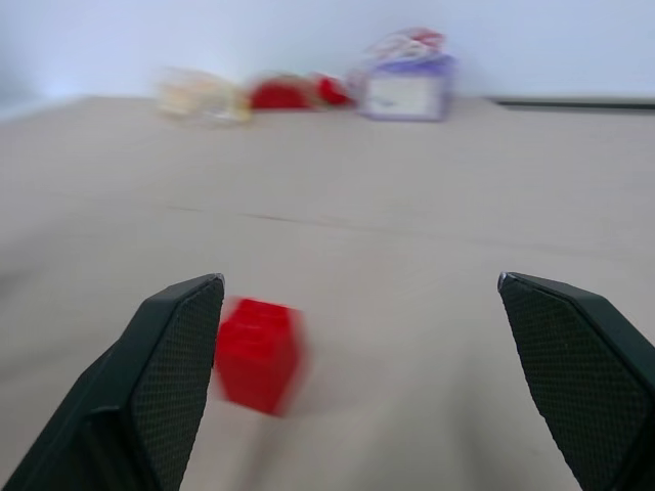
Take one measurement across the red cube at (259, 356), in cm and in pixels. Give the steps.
Actual size ≈ 4.6 cm
Edge pixels: (249, 408), (270, 302)
Size in the image = √((270 − 249)² + (408 − 302)²) = 108 px
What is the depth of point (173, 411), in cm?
6.8
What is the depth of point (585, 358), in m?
0.069
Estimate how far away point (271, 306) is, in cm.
17.1
